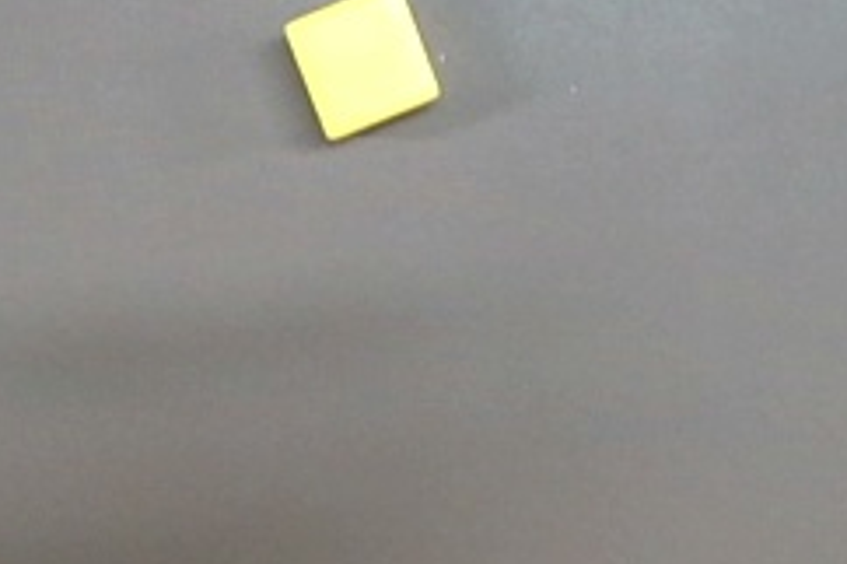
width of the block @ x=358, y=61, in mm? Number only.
54

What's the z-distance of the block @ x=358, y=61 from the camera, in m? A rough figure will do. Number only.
0.56

